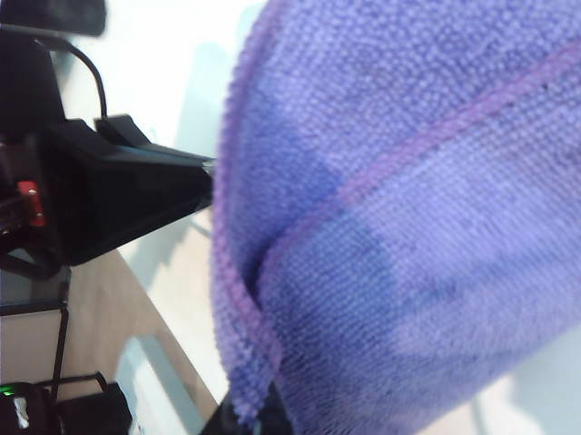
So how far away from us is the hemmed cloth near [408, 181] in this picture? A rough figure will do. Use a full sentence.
From the lens, the hemmed cloth near [408, 181] is about 11 cm away.
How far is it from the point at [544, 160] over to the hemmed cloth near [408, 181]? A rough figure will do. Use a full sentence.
Measured point to point, the point at [544, 160] and the hemmed cloth near [408, 181] are 3 cm apart.
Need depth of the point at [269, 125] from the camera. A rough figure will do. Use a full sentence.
Seen from the camera, the point at [269, 125] lies at a depth of 11 cm.
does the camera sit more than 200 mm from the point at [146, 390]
yep
